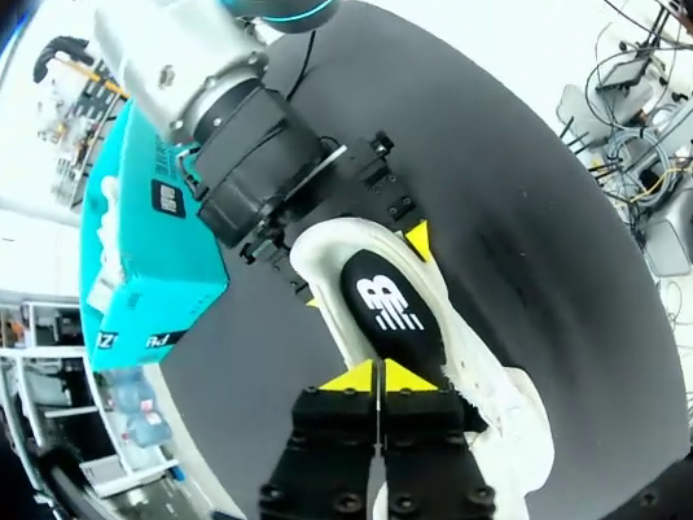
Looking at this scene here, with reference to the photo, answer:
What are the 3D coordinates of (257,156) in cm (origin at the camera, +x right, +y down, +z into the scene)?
(-4.7, -5.3, 12.8)

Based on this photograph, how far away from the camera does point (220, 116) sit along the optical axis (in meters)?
0.138

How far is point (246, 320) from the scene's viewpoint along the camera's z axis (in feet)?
1.042

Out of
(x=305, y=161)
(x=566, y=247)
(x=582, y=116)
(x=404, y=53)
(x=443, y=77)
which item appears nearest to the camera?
(x=305, y=161)

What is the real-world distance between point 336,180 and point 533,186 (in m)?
0.183

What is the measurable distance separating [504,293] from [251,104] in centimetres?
23.5

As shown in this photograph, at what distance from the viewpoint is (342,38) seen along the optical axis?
0.326 m

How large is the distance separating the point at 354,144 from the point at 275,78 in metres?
0.325

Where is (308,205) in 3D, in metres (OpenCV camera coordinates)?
(-0.027, -0.038, 0.188)

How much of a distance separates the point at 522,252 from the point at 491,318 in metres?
0.065

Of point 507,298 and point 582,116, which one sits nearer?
point 507,298

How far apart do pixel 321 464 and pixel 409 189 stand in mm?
240

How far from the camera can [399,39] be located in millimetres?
286

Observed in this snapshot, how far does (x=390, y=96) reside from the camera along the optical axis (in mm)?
277

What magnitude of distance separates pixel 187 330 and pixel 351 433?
38.7 centimetres

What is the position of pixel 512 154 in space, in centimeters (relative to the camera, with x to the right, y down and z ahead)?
(15.8, -10.4, 21.6)

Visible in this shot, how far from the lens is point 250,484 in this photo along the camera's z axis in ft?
0.987

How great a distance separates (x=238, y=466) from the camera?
311mm

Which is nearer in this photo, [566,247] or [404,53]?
[566,247]

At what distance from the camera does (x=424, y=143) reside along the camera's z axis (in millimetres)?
253

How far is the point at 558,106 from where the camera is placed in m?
0.651

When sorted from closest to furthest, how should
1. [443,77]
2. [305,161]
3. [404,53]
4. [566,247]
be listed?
[305,161]
[566,247]
[443,77]
[404,53]

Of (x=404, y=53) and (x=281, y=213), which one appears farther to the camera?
(x=404, y=53)
